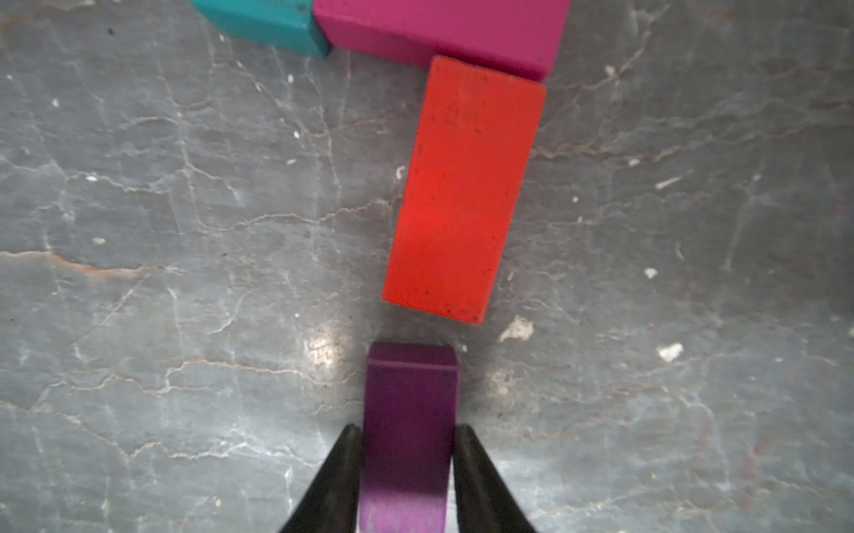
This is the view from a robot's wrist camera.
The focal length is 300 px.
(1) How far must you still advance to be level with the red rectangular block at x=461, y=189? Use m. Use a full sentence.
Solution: The fingertips would draw even with the red rectangular block at x=461, y=189 after a forward move of 0.016 m.
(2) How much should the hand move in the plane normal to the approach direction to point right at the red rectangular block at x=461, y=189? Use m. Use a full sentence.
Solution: It's 0.012 m to the right and 0.070 m up in the gripper's frame.
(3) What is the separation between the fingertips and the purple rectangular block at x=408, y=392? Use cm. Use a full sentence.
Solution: Right now, the purple rectangular block at x=408, y=392 is 1.9 cm from the gripper tips.
